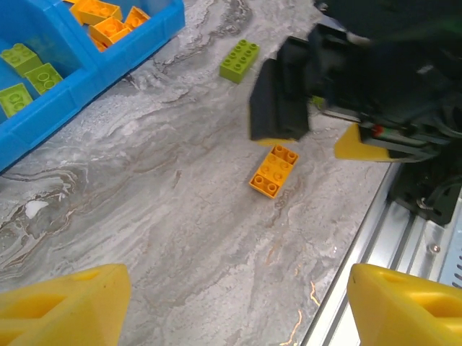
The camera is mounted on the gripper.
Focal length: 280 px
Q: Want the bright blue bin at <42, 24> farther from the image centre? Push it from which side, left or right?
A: right
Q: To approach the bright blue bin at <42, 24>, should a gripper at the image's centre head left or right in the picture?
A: left
